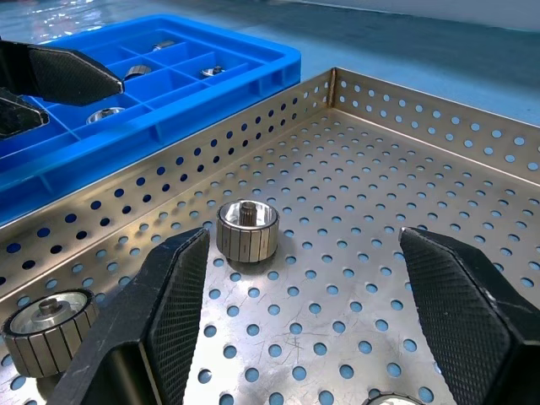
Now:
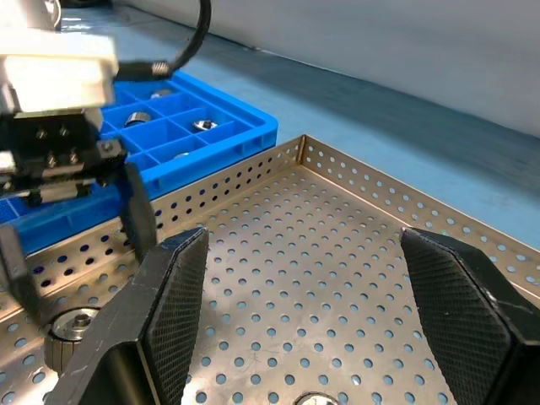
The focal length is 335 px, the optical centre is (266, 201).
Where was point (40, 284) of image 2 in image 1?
[21, 266]
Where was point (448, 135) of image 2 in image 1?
[512, 57]
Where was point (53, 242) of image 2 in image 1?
[27, 211]
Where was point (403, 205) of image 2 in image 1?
[472, 137]
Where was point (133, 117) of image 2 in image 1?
[131, 71]
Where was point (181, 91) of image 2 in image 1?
[185, 40]
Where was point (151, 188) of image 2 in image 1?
[147, 139]
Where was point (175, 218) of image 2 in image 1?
[183, 177]
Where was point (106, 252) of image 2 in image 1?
[101, 223]
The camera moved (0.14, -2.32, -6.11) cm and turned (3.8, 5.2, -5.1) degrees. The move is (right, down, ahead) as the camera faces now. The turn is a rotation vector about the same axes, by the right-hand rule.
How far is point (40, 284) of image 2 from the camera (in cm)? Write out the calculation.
In image 1: (21, 266)
Lens distortion: small
Corrected for the turn = (21, 266) rotated by (-3.8, -5.2, 5.1) degrees = (-40, 270)
Parallax in x = -40 - 40 = -80 px
Pixels from centre = -40 - 266 = -306 px
Depth = (focal length · move right - pixels from centre · move ahead) / parallax = (335 · 0.14 - (-306) · (-6.11)) / (-80) = (46.9 - 1869.66) / (-80) = -1822.76 / (-80) = 22.8 cm
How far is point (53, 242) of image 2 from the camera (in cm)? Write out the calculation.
In image 1: (27, 211)
Lens distortion: small
Corrected for the turn = (27, 211) rotated by (-3.8, -5.2, 5.1) degrees = (-24, 210)
Parallax in x = -24 - 53 = -77 px
Pixels from centre = -24 - 266 = -290 px
Depth = (focal length · move right - pixels from centre · move ahead) / parallax = (335 · 0.14 - (-290) · (-6.11)) / (-77) = (46.9 - 1771.9) / (-77) = -1725 / (-77) = 22.4 cm
